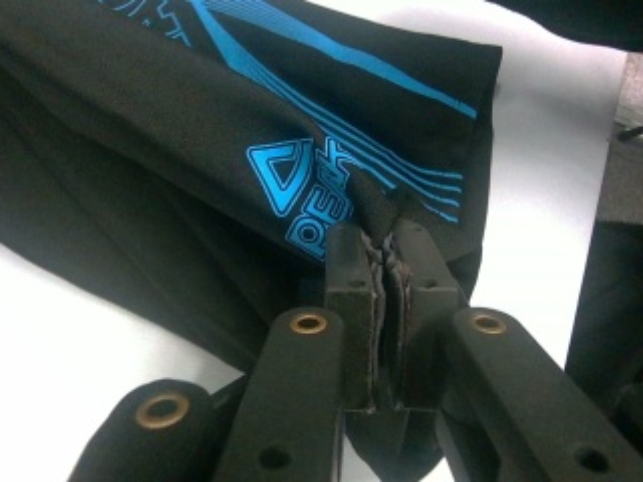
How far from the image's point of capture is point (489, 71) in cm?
26.1

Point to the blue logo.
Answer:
(302, 189)

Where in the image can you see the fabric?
(378,205)

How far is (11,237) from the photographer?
7.98 inches

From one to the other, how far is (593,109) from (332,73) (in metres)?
0.166

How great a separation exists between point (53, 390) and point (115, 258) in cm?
5.9

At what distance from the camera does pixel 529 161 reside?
247mm

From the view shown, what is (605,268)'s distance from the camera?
26.8cm

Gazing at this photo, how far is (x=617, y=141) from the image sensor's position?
1.009m

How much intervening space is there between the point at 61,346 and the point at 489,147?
234 millimetres

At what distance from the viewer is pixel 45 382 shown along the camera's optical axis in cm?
18.0

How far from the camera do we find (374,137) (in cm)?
23.7

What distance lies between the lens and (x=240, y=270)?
19.1 cm

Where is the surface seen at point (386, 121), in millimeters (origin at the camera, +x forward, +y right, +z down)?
(242, 37, -67)

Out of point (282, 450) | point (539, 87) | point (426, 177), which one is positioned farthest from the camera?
point (539, 87)

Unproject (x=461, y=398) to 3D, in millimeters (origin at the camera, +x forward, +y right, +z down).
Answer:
(71, 23, 26)

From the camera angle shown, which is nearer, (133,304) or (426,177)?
(133,304)

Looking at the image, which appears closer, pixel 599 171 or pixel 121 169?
pixel 121 169

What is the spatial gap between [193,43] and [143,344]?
0.175 metres
